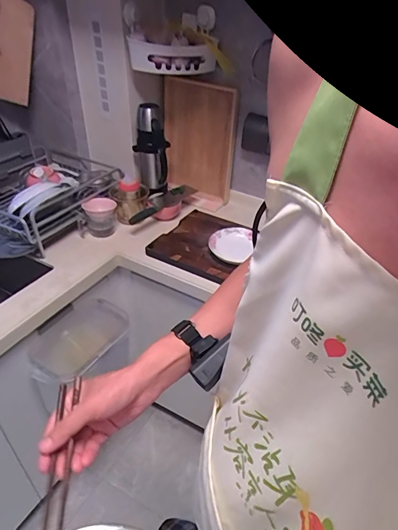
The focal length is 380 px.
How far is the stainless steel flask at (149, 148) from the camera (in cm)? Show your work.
Edge pixels: (155, 103), (150, 194)
Actual span ≈ 29.8 cm
Apparent span = √((155 - 150)² + (194 - 103)²) = 91 px
Distance = focal length × actual span / apparent span = 380 × 29.8 / 91 = 124.4 cm
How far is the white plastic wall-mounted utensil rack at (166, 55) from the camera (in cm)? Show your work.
Edge pixels: (128, 52), (216, 64)
Actual span ≈ 25.6 cm
Apparent span = √((216 - 128)² + (64 - 52)²) = 89 px
Distance = focal length × actual span / apparent span = 380 × 25.6 / 89 = 109.3 cm
